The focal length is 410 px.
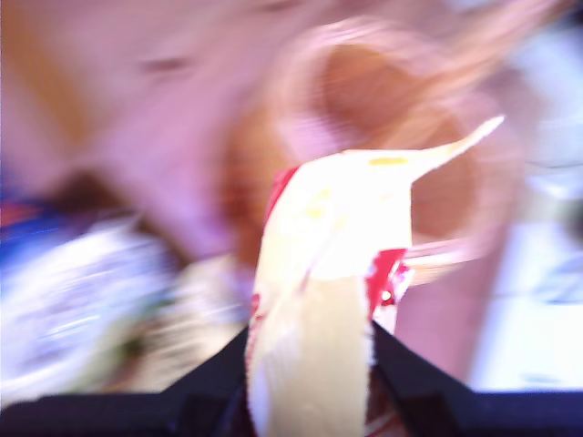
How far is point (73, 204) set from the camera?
0.328 m

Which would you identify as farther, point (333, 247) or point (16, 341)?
point (16, 341)

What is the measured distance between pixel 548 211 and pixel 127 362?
46.1 cm

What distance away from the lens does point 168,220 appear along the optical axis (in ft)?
1.151

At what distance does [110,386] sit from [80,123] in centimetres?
21.5

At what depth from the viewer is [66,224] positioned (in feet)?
1.052

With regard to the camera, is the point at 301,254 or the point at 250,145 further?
the point at 250,145

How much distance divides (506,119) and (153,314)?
1.440 feet

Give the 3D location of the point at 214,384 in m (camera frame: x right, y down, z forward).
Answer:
(-0.017, 0.032, 0.083)

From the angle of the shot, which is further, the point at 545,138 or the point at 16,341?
the point at 545,138

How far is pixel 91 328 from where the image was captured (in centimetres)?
30.5

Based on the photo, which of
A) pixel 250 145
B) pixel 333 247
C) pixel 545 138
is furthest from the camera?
pixel 545 138

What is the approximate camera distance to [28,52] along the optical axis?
34.8 cm

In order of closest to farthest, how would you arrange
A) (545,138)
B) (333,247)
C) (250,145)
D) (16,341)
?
(333,247), (16,341), (250,145), (545,138)

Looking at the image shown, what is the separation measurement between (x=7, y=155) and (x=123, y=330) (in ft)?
0.526

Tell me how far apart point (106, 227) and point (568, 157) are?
0.500m

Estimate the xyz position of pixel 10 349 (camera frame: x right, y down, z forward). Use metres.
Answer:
(-0.194, 0.085, 0.279)

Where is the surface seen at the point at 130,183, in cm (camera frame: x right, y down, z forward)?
(-14.1, -3.4, 34.8)

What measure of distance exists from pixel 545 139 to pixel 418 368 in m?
0.497

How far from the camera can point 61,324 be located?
0.297 metres

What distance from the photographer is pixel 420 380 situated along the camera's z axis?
82 mm

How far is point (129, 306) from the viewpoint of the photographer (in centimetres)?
31.9

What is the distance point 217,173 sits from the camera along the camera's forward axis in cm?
37.1
